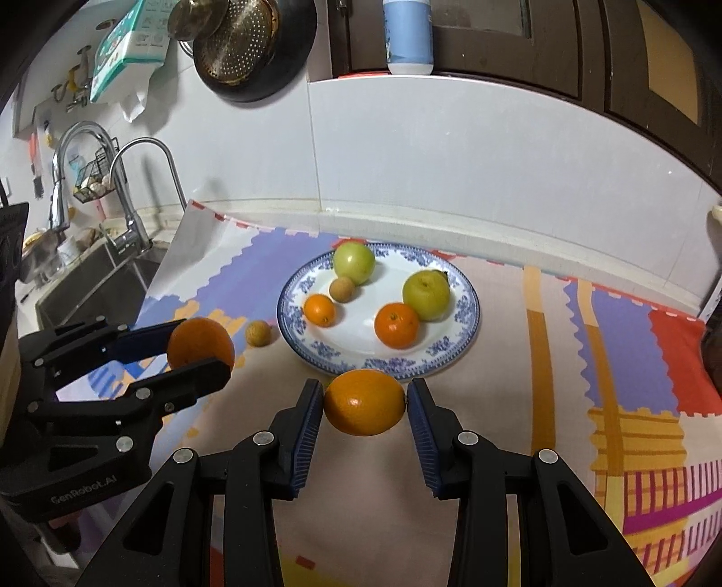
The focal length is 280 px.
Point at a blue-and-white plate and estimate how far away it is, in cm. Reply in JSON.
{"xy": [469, 311], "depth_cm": 27.9}
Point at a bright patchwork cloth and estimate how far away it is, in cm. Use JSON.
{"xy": [564, 361], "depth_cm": 23.3}
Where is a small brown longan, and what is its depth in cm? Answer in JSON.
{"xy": [258, 333], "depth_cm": 26.0}
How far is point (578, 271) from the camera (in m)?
0.301
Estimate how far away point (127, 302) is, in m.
0.511
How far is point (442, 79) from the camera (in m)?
0.229
